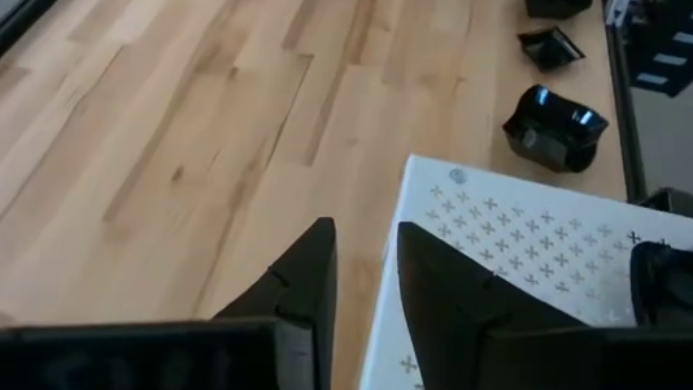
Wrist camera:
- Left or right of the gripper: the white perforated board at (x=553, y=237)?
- right
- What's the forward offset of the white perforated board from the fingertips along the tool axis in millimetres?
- 109 millimetres
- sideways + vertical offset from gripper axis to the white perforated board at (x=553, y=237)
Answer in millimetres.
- 112 millimetres to the right; 62 millimetres down
